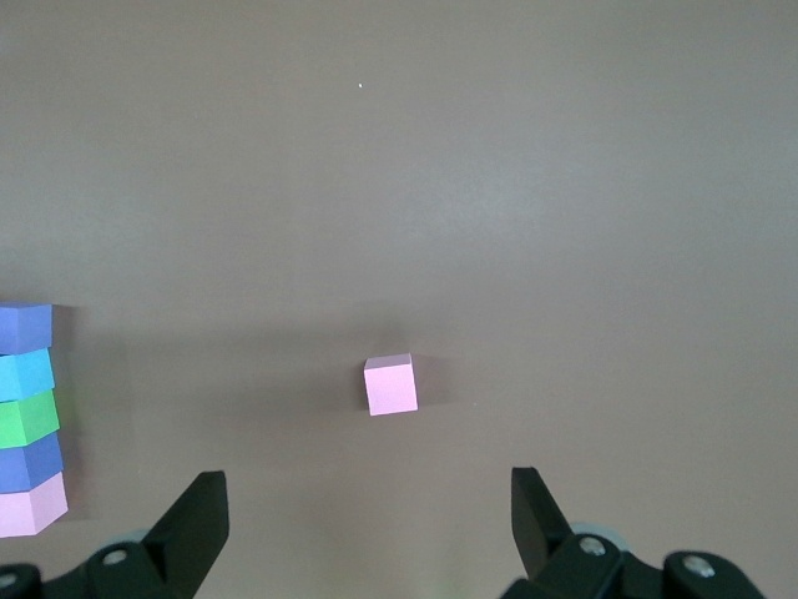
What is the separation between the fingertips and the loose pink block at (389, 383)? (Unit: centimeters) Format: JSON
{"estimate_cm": 44.3}
